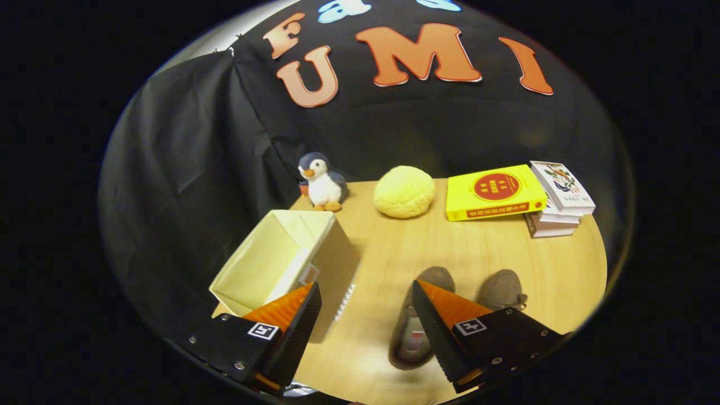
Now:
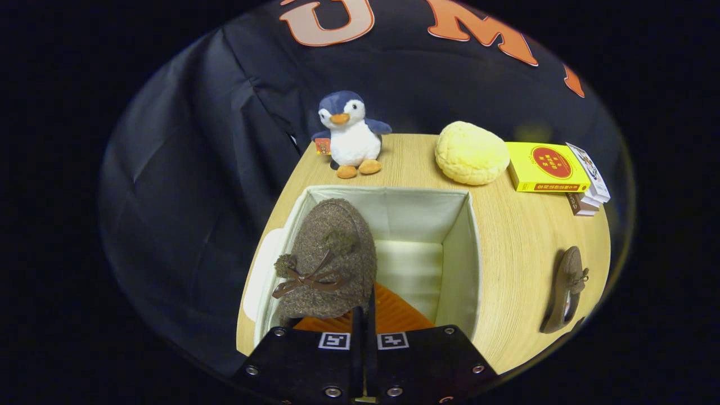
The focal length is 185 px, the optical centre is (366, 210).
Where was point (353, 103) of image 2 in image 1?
[316, 162]
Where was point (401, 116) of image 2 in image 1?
[373, 167]
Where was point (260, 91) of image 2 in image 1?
[276, 143]
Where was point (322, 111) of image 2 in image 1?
[299, 168]
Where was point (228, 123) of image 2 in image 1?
[251, 166]
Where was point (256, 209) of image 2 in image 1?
hidden
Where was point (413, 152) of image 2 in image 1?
[370, 195]
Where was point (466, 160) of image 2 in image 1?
[384, 197]
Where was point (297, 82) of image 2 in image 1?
[301, 140]
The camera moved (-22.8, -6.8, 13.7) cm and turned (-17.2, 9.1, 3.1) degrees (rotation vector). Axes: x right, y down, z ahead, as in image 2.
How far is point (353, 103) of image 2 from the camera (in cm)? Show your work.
Match in image 1: (316, 162)
Lens distortion: too large to triangulate
Depth by eye: about 32.4 cm
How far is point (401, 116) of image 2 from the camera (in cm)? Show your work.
Match in image 1: (373, 167)
Lens distortion: too large to triangulate
Depth by eye: about 55.5 cm
